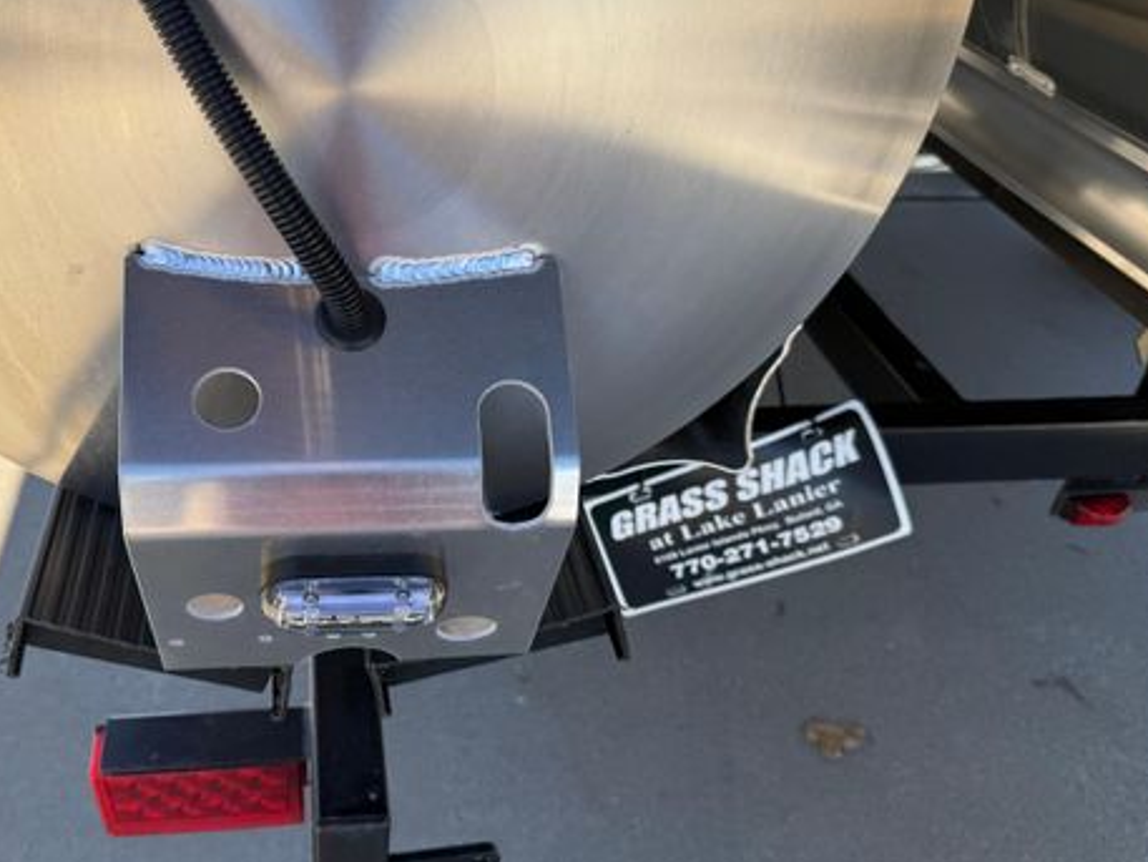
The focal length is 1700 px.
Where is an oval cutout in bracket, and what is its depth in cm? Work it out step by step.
Position in the image: (516, 453)
Endpoints: (513, 380), (518, 521)
Span in the image = sqrt((518 - 513)^2 + (521 - 380)^2) = 141 px
True span ≈ 9.5 cm
Distance from the camera = focal length * true span / span in the image = 1700 * 9.5 / 141 = 114.5 cm
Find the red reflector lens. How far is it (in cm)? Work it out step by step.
Position in the image: (197, 797)
Endpoints: (94, 792), (300, 797)
Span in the image = sqrt((300 - 94)^2 + (797 - 792)^2) = 206 px
True span ≈ 17.9 cm
Distance from the camera = focal length * true span / span in the image = 1700 * 17.9 / 206 = 147.7 cm
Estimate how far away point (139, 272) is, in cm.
107.4
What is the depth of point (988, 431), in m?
1.660
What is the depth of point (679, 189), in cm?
109.1
